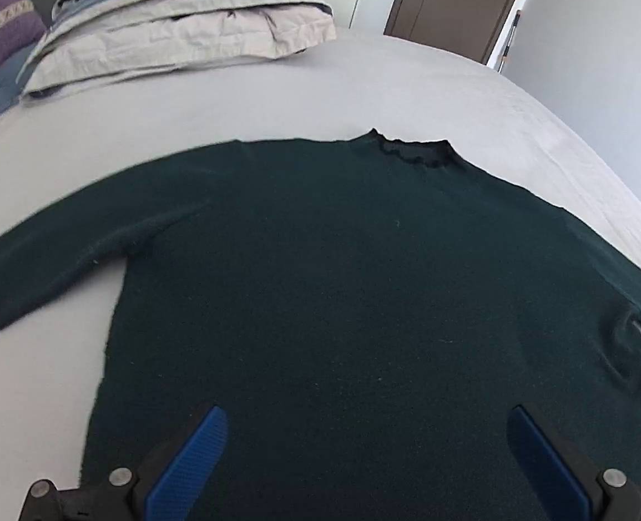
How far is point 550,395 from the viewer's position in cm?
18.8

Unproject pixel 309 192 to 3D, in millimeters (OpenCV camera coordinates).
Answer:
(-10, -58, 290)

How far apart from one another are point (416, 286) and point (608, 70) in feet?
6.84

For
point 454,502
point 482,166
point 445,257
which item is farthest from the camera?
point 482,166

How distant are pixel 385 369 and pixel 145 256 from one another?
182mm

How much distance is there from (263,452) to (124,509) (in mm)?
111

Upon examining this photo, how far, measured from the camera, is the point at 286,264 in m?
0.23

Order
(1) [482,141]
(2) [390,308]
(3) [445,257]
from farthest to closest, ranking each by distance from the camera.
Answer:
(1) [482,141] → (3) [445,257] → (2) [390,308]

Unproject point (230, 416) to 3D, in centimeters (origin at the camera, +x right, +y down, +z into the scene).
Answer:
(-5.0, 8.0, 16.2)

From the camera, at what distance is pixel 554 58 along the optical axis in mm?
1559

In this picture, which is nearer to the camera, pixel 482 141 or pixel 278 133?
pixel 278 133

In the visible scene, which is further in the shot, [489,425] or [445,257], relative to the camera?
[445,257]

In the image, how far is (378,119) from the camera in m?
0.46

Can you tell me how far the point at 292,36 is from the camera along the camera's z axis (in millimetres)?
558

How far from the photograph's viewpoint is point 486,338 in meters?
0.22

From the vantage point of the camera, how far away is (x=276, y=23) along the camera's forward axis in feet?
1.81

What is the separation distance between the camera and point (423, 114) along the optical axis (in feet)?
1.68

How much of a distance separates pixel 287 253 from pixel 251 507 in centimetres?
16.2

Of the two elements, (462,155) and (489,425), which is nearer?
(489,425)

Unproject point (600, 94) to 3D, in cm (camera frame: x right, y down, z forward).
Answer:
(150.0, -102.7, 126.2)

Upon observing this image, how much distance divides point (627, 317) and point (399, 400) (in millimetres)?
285

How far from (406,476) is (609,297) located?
0.953ft

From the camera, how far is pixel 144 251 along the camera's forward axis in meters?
0.23
